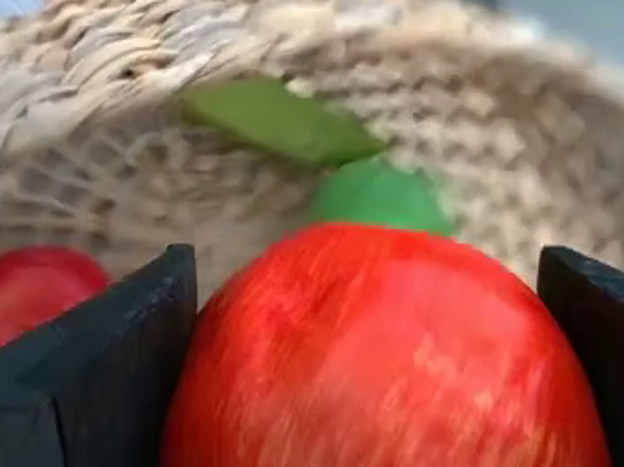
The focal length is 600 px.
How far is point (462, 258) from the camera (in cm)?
9.1
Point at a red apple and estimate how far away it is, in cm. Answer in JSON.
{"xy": [372, 355], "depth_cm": 7.3}
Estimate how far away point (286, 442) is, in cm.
6.9
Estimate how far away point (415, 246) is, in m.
0.09
